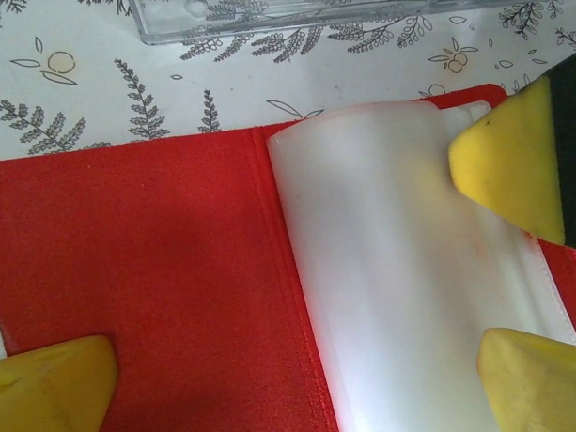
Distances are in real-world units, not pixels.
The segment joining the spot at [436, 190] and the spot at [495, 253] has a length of 2.9 centimeters.
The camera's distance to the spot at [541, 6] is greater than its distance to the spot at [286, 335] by 3.4 centimeters.
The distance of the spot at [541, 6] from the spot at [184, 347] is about 17.5 centimeters.
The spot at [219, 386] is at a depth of 9.9 centimeters.
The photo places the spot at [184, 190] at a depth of 10.7 centimeters.
